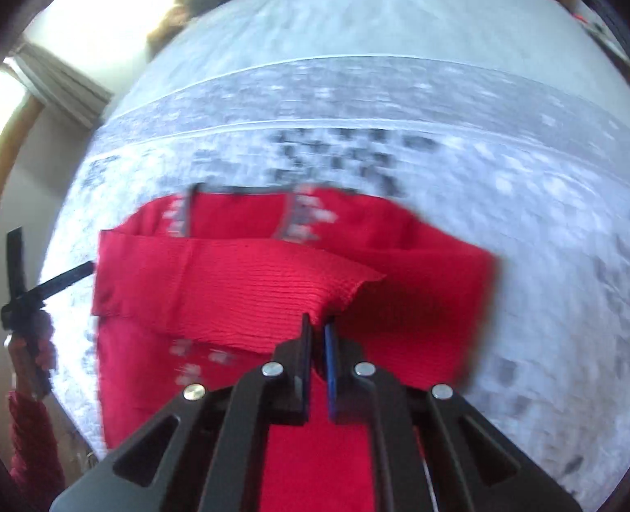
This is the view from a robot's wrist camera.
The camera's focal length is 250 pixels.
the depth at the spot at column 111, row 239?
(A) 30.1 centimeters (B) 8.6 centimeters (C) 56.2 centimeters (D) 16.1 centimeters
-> A
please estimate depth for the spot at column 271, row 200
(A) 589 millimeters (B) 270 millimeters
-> B
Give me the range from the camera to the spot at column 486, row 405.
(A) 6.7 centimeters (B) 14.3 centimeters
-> B
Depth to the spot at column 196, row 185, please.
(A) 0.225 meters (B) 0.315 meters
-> B
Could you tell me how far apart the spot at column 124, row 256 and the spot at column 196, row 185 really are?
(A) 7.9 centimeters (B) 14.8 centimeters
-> B
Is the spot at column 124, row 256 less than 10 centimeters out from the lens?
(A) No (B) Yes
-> A
